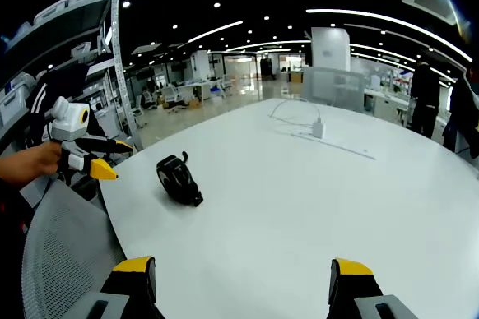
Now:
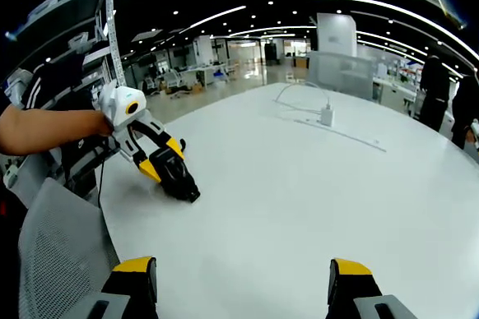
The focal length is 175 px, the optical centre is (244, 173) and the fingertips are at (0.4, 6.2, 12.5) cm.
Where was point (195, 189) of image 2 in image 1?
[199, 195]
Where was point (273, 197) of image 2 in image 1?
[270, 203]
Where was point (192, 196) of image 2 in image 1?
[196, 201]
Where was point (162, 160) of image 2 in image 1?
[170, 168]
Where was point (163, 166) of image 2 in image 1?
[170, 173]
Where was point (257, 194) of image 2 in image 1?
[254, 200]
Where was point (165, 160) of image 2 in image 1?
[173, 168]
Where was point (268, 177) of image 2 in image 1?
[265, 186]
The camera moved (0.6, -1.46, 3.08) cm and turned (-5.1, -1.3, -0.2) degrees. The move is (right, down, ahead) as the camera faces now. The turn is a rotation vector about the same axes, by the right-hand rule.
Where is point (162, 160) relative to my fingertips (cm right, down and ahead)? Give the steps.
Same point in image 1: (170, 168)
Lens distortion: too large to triangulate
Depth ≈ 26.9 cm
Right of the camera ≈ -13.6 cm
Down from the camera ≈ -2.1 cm
From the fingertips = (right, down, depth) - fingertips = (-13.6, -2.1, 26.9) - (0.4, 6.2, 12.5) = (-14.0, -8.3, 14.4) cm
Between the fingers? no
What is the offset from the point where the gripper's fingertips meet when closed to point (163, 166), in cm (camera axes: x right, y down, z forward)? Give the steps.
Same point in image 1: (170, 173)
Lens distortion: too large to triangulate
Depth ≈ 26.9 cm
Right of the camera ≈ -13.5 cm
Down from the camera ≈ -1.2 cm
From the fingertips = (right, down, depth) - fingertips = (-13.5, -1.2, 26.9) - (0.4, 6.2, 12.5) = (-13.9, -7.4, 14.4) cm
Between the fingers? no
